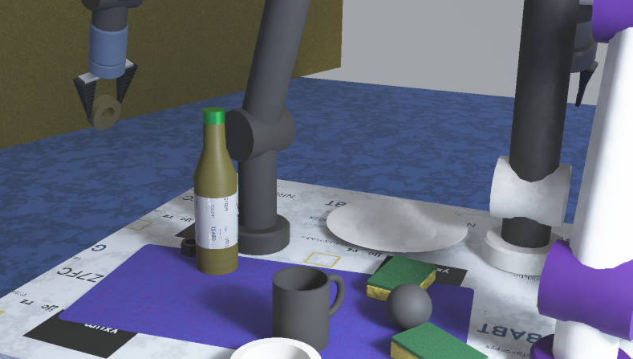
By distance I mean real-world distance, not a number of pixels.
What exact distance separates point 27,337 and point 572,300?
0.617 m

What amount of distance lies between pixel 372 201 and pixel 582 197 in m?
0.573

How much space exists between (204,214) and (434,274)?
1.079 feet

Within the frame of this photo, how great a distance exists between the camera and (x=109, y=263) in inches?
42.06

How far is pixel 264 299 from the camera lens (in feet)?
3.182

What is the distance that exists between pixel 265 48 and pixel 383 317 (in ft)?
1.279

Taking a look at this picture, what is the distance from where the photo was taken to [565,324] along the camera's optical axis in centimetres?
76.6

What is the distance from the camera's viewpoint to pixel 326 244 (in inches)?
45.15

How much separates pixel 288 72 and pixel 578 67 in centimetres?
53.6

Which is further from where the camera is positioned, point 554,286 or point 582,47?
point 582,47

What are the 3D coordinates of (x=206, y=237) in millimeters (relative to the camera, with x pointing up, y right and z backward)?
(-80, -152, -1017)

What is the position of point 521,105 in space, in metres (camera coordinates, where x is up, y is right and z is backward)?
(0.101, 0.280, -1.005)

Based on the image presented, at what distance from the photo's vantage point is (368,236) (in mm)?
1170

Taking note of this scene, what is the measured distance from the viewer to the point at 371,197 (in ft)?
4.431

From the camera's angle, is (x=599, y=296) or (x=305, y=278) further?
(x=305, y=278)

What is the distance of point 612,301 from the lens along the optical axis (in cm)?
71.7

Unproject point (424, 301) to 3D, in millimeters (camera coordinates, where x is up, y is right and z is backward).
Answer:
(-145, 129, -878)

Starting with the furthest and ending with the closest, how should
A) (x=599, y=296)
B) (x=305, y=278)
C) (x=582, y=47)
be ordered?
1. (x=582, y=47)
2. (x=305, y=278)
3. (x=599, y=296)

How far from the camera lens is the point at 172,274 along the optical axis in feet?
3.392

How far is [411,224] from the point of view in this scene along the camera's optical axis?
122.2cm

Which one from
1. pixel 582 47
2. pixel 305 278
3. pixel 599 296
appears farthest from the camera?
pixel 582 47

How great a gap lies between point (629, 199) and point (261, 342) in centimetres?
41.5

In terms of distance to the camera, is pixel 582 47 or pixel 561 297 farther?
pixel 582 47
